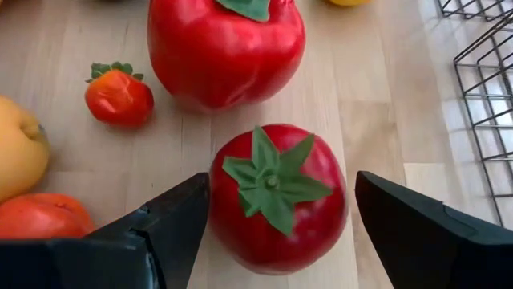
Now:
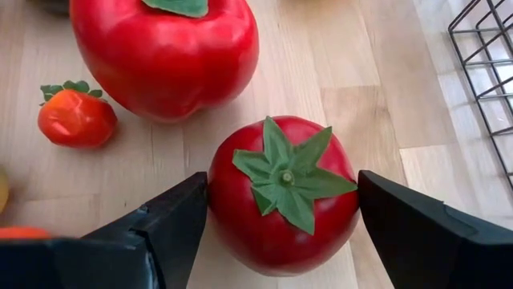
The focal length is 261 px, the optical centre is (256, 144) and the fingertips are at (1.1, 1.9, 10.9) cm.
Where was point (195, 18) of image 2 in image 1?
[259, 21]
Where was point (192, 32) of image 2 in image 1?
[256, 34]
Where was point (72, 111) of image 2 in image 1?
[121, 91]
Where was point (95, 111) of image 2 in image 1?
[139, 93]
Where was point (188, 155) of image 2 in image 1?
[215, 146]
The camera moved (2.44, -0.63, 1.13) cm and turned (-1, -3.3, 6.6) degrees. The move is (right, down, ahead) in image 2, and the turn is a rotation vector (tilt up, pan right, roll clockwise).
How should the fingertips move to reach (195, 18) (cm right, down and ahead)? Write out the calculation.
In image 1: (259, 21)
Lens distortion: small
Without the rotation = (259, 21) rotated by (1, 3.3, -6.6) degrees = (260, 15)
Parallax in x = 260 - 195 = 65 px
Pixels from centre = 260 - 256 = 4 px
Depth = (focal length × move right - pixels from centre × move ahead) / parallax = (261 × 2.44 - 4 × 1.13) / 65 = (636.84 - 4.52) / 65 = 632.32 / 65 = 9.7 cm
Right of the camera = (x - centre x) × depth / focal length = (195 - 256) × 9.7 / 261 = -2.3 cm
Down from the camera = (y - centre y) × depth / focal length = (18 - 144) × 9.7 / 261 = -4.7 cm
Offset = (right, down, depth) - fingertips = (-2.3, -4.7, 9.7) - (1.1, 1.9, 10.9) = (-3.4, -6.6, -1.2) cm
Is that point where the fingertips would close? no
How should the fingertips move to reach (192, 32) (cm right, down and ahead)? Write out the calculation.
In image 1: (256, 34)
Lens distortion: small
Without the rotation = (256, 34) rotated by (1, 3.3, -6.6) degrees = (258, 28)
Parallax in x = 258 - 192 = 66 px
Pixels from centre = 258 - 256 = 2 px
Depth = (focal length × move right - pixels from centre × move ahead) / parallax = (261 × 2.44 - 2 × 1.13) / 66 = (636.84 - 2.26) / 66 = 634.58 / 66 = 9.6 cm
Right of the camera = (x - centre x) × depth / focal length = (192 - 256) × 9.6 / 261 = -2.4 cm
Down from the camera = (y - centre y) × depth / focal length = (32 - 144) × 9.6 / 261 = -4.1 cm
Offset = (right, down, depth) - fingertips = (-2.4, -4.1, 9.6) - (1.1, 1.9, 10.9) = (-3.5, -6.0, -1.3) cm
Is that point where the fingertips would close? no
